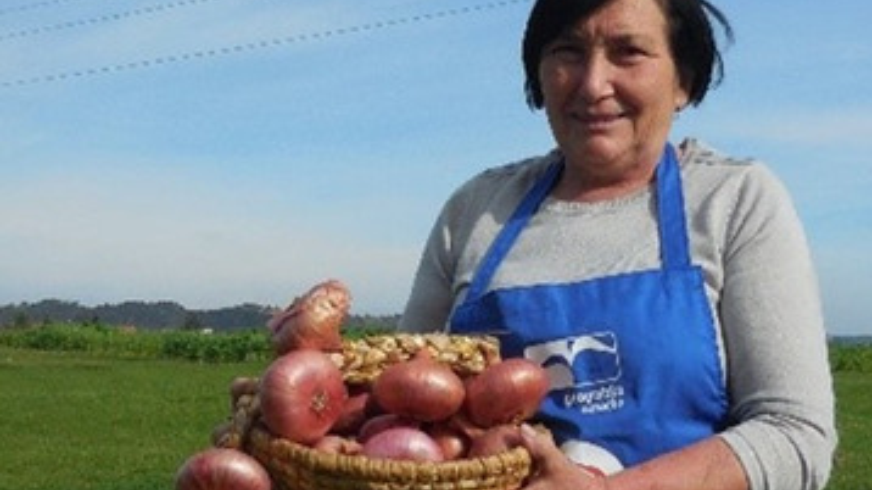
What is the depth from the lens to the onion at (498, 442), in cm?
206.6
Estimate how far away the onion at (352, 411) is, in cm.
221.3
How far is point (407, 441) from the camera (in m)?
2.07
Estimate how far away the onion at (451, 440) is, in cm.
215.0
